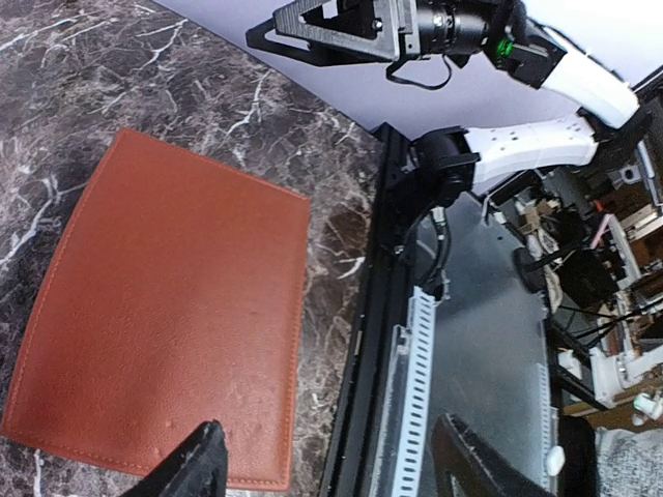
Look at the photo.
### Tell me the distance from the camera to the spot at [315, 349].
The depth is 35 cm.

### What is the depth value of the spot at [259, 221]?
Estimated at 26 cm.

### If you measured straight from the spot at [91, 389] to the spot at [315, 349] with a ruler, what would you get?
~23 cm

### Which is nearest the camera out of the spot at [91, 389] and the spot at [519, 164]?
the spot at [91, 389]

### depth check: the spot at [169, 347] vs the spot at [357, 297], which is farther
Probably the spot at [357, 297].

